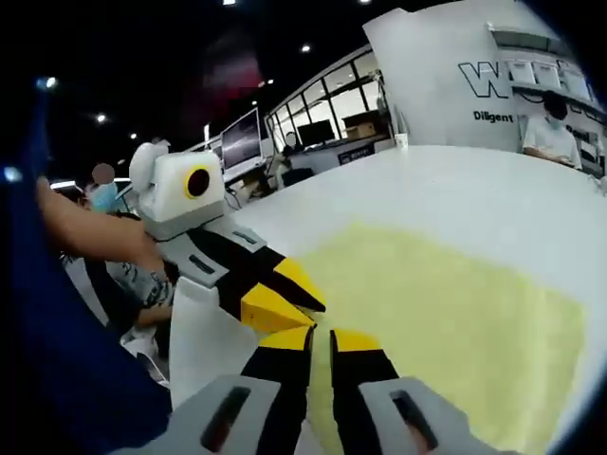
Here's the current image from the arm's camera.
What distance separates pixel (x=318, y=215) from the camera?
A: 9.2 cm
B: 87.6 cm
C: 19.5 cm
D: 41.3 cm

D

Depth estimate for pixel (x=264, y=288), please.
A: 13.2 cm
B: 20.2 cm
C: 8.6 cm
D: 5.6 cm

A

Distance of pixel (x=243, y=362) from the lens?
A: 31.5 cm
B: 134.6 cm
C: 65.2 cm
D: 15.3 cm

D

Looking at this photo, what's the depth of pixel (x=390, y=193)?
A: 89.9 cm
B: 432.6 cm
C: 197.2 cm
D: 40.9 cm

D

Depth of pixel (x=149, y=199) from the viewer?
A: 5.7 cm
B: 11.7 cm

B

